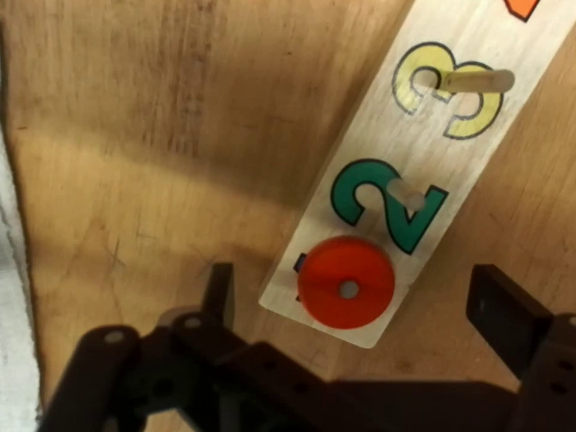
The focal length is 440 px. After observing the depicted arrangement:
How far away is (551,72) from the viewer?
0.170m

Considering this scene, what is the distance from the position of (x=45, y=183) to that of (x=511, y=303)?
0.556ft

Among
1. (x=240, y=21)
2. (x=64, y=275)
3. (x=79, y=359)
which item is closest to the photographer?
(x=79, y=359)

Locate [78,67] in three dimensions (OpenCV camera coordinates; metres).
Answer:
(-0.076, -0.054, 0.158)

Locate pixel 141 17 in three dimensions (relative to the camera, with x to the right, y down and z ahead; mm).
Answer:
(-52, -70, 154)

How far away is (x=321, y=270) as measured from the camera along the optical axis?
164 mm

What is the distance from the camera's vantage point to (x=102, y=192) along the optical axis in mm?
171

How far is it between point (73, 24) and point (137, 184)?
0.199 ft

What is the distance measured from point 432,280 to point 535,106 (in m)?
0.080

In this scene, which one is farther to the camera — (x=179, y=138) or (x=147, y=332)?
(x=147, y=332)

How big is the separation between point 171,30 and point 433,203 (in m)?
0.116

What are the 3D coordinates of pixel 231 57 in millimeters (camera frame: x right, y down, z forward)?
(-21, -58, 160)

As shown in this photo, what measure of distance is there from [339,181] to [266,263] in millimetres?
47

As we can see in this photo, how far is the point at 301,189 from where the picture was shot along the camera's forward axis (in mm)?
176

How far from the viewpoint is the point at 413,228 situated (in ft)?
0.571

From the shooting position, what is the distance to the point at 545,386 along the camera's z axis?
0.087 meters

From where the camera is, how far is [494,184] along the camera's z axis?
18.2 cm

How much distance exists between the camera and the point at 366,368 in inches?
8.00

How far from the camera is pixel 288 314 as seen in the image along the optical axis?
0.593ft

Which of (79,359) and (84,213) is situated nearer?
(79,359)

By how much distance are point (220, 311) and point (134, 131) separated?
0.269ft

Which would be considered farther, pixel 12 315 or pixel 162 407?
pixel 12 315

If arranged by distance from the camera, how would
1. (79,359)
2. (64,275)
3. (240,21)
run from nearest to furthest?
(79,359) → (240,21) → (64,275)
